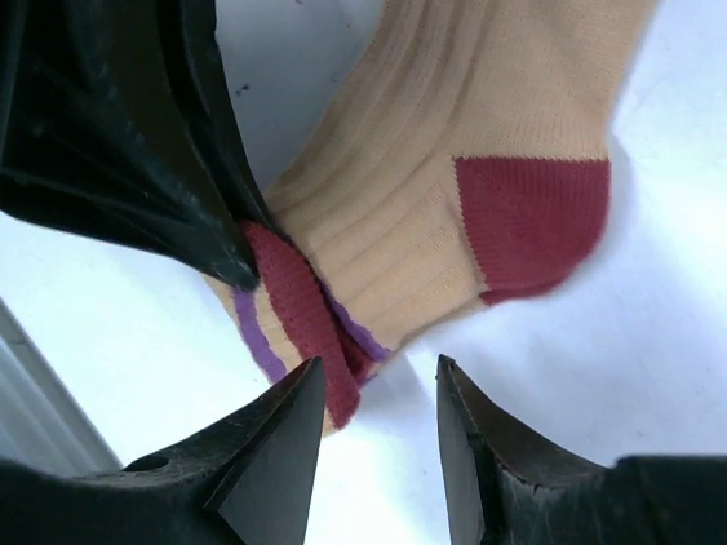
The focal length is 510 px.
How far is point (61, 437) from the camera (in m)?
0.278
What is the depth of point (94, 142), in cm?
12.9
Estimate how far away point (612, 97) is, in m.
0.152
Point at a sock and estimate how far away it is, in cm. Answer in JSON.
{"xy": [444, 194], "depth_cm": 17.1}
